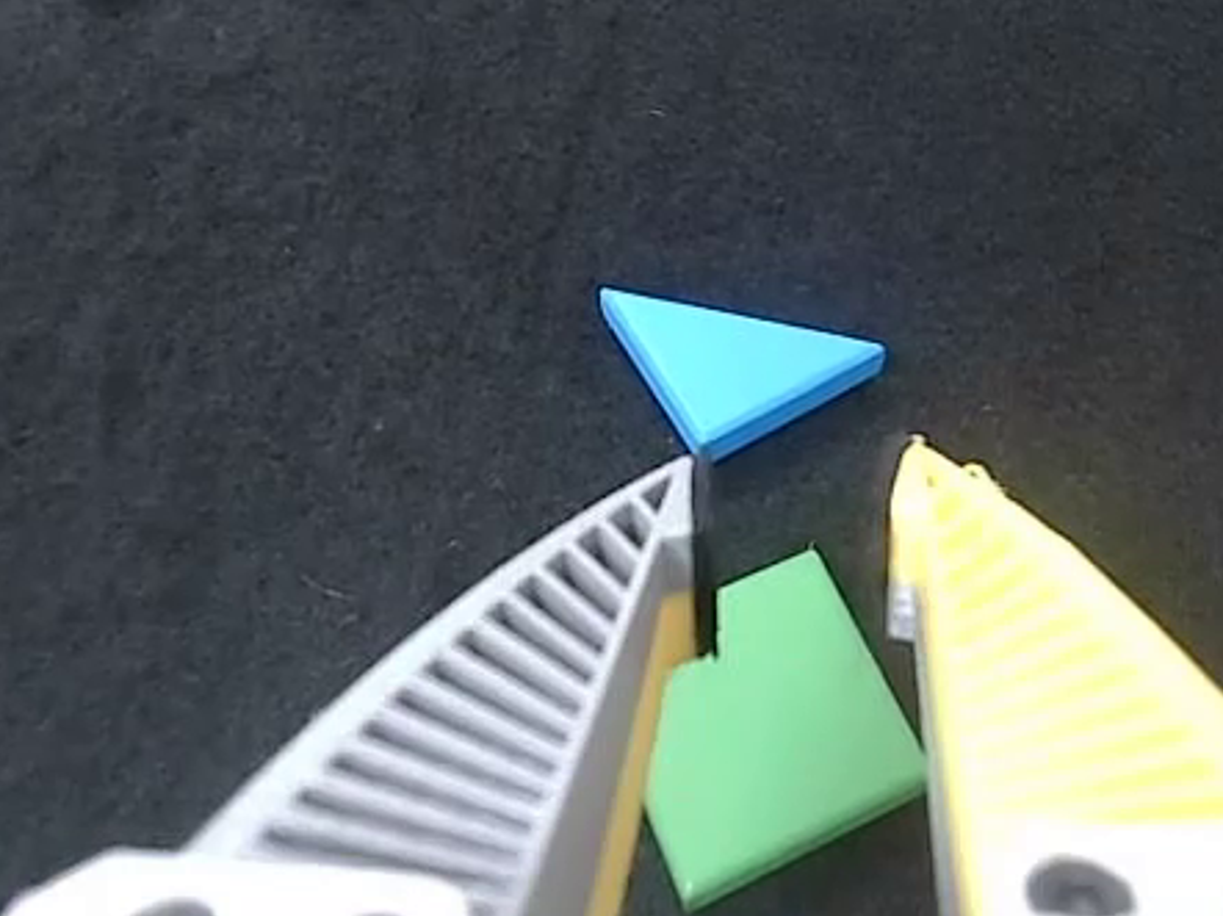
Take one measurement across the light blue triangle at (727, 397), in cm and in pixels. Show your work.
True size ≈ 2.1 cm
Edge pixels: (715, 464), (744, 315)
Apparent size = √((744 − 715)² + (464 − 315)²) = 152 px
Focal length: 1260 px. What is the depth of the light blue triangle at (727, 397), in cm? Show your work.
Distance = focal length × true size / apparent size = 1260 × 2.1 / 152 = 17.4 cm
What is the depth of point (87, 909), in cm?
7.1
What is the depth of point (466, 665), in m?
0.100
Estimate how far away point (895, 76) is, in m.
0.214
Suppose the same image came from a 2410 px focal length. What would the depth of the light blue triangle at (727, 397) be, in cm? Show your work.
Distance = focal length × true size / apparent size = 2410 × 2.1 / 152 = 33.3 cm
